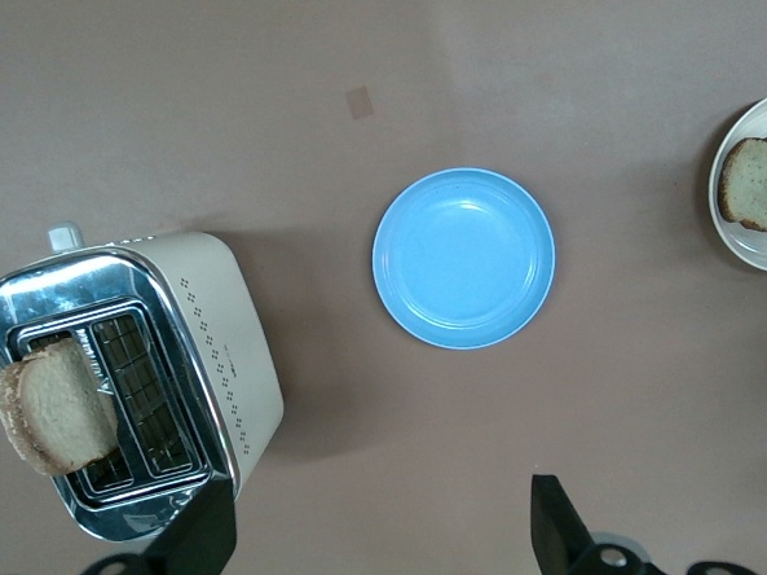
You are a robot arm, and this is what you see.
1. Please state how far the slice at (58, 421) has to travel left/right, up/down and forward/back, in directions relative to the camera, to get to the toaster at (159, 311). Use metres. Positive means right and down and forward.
[+0.072, -0.084, +0.010]
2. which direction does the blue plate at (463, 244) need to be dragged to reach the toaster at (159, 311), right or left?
left
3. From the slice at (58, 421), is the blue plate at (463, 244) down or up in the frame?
up
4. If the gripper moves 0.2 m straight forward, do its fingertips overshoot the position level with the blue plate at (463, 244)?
nope
